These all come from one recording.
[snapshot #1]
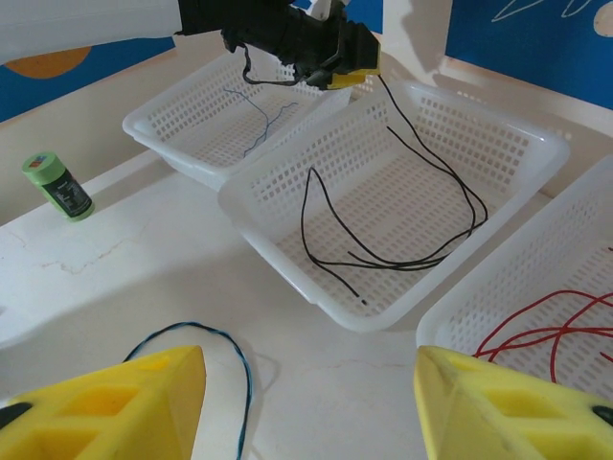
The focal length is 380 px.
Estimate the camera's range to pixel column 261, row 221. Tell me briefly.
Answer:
Somewhere near 49.9 cm.
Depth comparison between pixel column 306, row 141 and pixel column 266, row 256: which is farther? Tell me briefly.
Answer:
Pixel column 306, row 141, I'd say.
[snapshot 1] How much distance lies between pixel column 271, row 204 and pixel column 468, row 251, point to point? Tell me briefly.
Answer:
Close to 25.6 cm.
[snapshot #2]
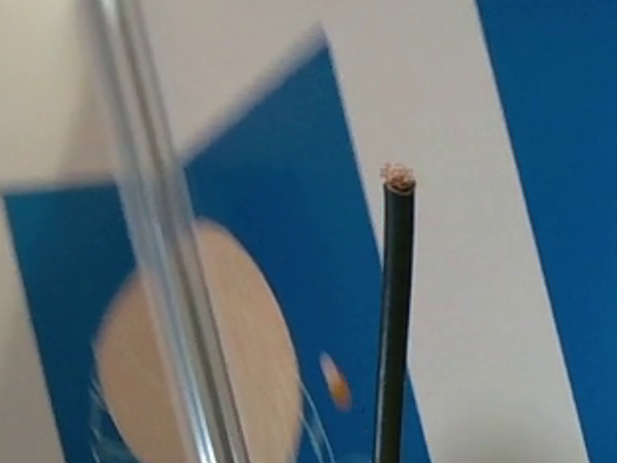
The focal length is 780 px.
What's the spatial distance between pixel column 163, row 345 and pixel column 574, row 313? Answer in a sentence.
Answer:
They're about 42.5 cm apart.
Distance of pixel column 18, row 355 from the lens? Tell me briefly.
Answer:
Estimated at 63.7 cm.
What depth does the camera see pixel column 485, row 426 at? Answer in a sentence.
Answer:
Its depth is about 41.6 cm.
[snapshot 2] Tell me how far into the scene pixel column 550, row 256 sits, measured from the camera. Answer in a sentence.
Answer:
I'd say 36.5 cm.
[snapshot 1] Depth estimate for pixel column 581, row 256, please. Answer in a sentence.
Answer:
It's about 43.6 cm away.
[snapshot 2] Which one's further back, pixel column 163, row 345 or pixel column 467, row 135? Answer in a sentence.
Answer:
I'd go with pixel column 163, row 345.
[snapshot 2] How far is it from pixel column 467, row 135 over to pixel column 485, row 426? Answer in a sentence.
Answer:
They're about 15.8 cm apart.
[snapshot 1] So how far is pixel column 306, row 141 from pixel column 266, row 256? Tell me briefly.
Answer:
Straight line: 19.2 cm.
